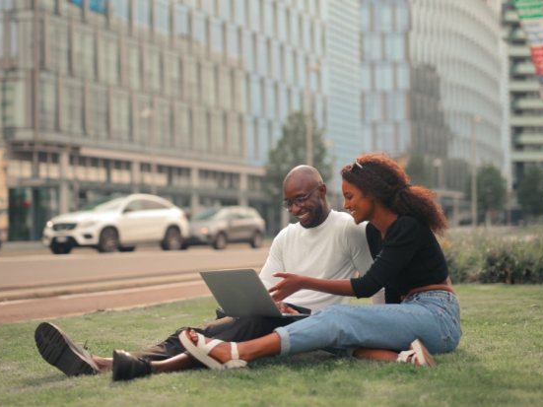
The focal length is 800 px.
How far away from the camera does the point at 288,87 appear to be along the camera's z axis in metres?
63.0

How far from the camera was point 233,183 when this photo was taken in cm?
5611

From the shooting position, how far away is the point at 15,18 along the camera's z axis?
41.6m

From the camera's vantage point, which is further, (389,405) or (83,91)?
(83,91)

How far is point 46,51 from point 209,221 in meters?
19.1

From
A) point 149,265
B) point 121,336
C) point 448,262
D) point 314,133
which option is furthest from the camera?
point 314,133

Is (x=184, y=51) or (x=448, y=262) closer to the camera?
(x=448, y=262)

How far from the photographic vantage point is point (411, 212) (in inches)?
176

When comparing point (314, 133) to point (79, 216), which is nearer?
point (79, 216)

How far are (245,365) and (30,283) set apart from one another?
858cm

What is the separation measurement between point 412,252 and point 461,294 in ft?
17.2

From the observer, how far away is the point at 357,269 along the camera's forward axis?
4.90m

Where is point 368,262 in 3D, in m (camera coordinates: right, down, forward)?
(0.58, 0.36, 4.86)

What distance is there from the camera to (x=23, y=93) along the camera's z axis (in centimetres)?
4131

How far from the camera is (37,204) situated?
4218 cm

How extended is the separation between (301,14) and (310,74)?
16.2 ft

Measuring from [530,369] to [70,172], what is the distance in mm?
40803

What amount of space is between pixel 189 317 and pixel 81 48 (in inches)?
1545

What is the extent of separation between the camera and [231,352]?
415cm

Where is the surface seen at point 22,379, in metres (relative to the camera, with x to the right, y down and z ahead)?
(-1.36, 0.96, 4.39)

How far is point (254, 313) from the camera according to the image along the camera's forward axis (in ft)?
14.6

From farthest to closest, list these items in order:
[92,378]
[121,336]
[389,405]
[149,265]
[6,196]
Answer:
[6,196] > [149,265] > [121,336] > [92,378] > [389,405]

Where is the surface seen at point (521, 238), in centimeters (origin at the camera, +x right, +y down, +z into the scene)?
(364, 52, 1165)
